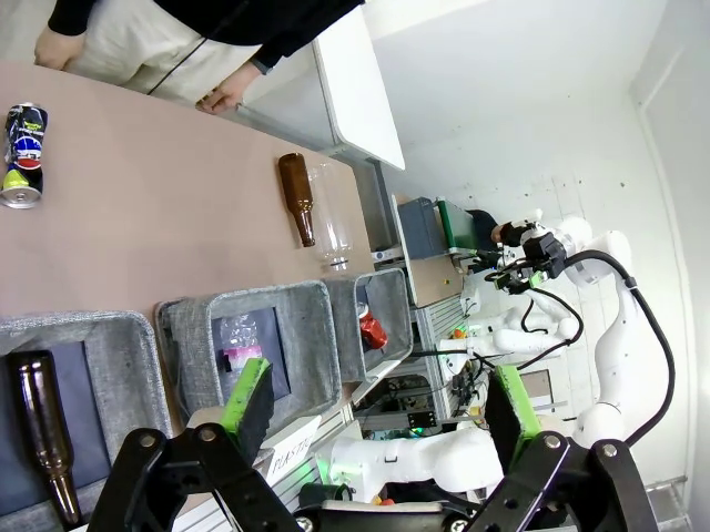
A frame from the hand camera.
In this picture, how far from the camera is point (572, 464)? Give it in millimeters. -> 87 mm.
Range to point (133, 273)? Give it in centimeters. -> 47.2 cm.
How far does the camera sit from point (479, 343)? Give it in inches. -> 94.1 in.
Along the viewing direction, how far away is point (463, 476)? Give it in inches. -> 30.0 in.
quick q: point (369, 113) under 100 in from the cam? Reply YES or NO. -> YES.
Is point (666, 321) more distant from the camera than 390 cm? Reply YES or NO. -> NO.
